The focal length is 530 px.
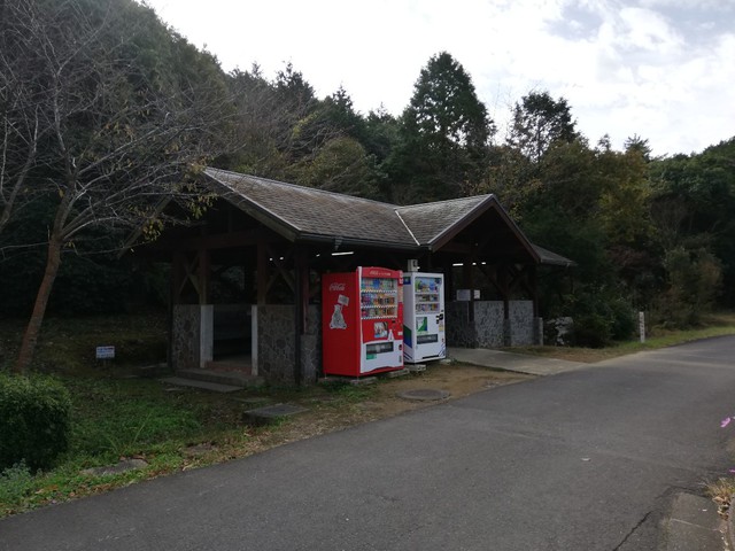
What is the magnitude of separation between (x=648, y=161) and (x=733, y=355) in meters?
34.1

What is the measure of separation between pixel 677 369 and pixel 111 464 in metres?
11.7

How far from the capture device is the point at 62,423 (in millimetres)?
5996

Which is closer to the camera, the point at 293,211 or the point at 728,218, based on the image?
the point at 293,211

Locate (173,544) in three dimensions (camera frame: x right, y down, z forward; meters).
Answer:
(-1.37, 1.91, 3.74)

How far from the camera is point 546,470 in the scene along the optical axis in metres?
5.21

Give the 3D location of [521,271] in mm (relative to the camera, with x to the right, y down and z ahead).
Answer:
(5198, -135, 17734)

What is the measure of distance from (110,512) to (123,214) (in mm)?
7124

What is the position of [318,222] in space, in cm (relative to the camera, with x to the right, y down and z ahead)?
(-97, -106, 1047)

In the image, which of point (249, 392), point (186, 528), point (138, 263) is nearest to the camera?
point (186, 528)

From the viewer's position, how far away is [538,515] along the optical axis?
4133 millimetres

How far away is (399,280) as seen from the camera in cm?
1121

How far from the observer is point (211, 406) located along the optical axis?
9.27 meters

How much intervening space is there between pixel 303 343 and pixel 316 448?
4279 millimetres

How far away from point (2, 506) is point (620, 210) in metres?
31.5

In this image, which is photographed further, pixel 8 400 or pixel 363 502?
pixel 8 400

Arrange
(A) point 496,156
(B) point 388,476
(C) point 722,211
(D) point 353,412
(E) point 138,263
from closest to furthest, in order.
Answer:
(B) point 388,476 → (D) point 353,412 → (E) point 138,263 → (A) point 496,156 → (C) point 722,211

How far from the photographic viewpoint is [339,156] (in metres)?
24.0

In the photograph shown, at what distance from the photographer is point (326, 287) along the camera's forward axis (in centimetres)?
1066

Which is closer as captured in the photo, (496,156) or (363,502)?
(363,502)

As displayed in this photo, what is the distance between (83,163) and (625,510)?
1125 centimetres

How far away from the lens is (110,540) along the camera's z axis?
3836 millimetres

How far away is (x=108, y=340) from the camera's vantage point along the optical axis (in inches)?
549
